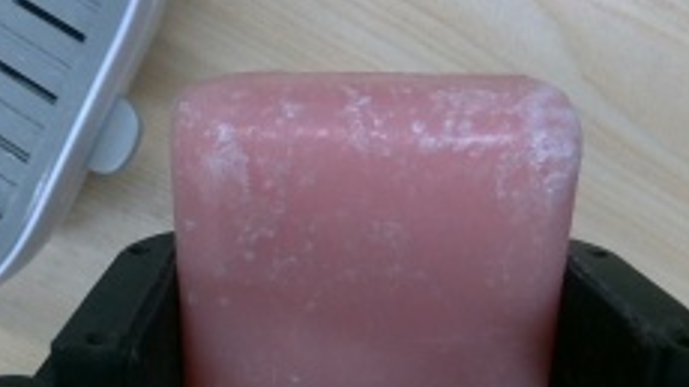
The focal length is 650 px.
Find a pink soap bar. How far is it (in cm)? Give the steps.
Location: (372, 187)
Opposite edges: (184, 330), (552, 330)
Span in pixels = 552 - 184 = 368 px
Actual span ≈ 4.9 cm
Depth = focal length × actual span / span in pixels = 650 × 4.9 / 368 = 8.7 cm
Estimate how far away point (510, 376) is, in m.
0.087
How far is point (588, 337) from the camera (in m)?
0.084
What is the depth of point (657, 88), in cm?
20.1
